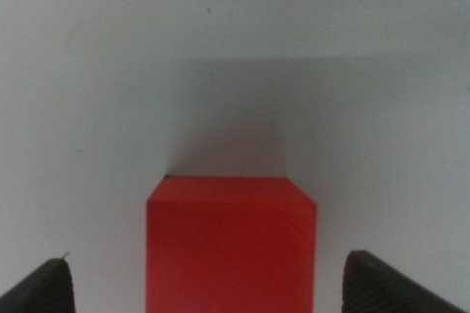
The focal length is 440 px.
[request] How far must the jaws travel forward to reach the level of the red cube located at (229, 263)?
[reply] 0.014 metres
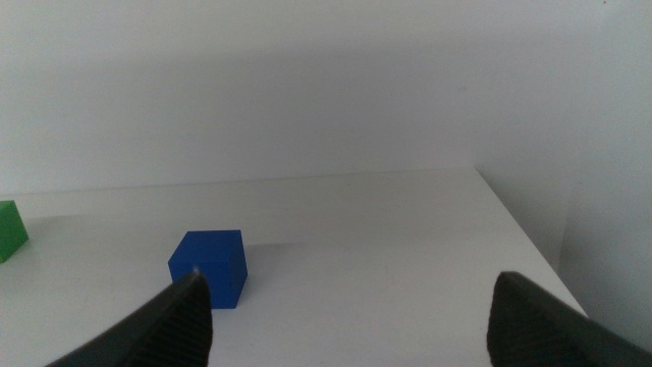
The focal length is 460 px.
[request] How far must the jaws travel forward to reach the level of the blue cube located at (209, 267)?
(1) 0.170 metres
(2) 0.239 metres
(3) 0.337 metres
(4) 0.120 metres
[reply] 2
